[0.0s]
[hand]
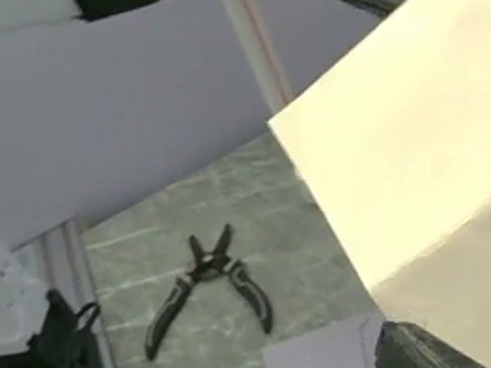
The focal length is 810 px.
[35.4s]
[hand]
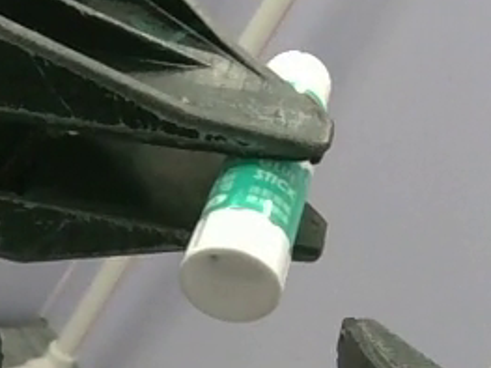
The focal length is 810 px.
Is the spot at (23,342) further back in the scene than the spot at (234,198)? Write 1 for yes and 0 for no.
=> 1
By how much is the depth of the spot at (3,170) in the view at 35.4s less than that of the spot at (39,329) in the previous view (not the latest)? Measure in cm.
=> 47.4
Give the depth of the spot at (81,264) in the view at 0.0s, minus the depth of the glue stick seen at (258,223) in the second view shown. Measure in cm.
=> 78.4
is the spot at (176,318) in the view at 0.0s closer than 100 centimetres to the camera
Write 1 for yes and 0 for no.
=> 1
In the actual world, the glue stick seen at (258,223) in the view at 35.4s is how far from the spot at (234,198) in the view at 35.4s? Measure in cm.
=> 0.8
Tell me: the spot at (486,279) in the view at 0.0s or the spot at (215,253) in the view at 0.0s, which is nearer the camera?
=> spot at (486,279) in the view at 0.0s
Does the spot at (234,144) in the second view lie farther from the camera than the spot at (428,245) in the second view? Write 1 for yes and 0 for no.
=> 0
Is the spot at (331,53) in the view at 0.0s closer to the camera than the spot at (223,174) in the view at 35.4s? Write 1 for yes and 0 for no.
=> 0
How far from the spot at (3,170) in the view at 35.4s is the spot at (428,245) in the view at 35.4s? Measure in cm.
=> 58.2
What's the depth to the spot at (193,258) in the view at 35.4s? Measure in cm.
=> 14.8
